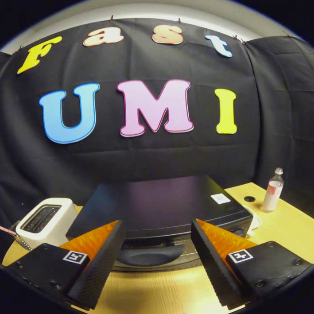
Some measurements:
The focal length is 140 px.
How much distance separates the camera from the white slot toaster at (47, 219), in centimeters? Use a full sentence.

In this image, the depth of the white slot toaster at (47, 219) is roughly 22.8 centimeters.

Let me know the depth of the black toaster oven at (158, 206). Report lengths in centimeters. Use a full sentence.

Measured from the camera, the black toaster oven at (158, 206) is 25.6 centimeters away.

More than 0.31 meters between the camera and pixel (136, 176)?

Yes.

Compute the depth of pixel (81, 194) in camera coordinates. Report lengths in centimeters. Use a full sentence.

The depth of pixel (81, 194) is 61.1 centimeters.

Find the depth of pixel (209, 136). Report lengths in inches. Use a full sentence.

The camera is separated from pixel (209, 136) by 28.4 inches.

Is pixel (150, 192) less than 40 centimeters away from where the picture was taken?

Yes.

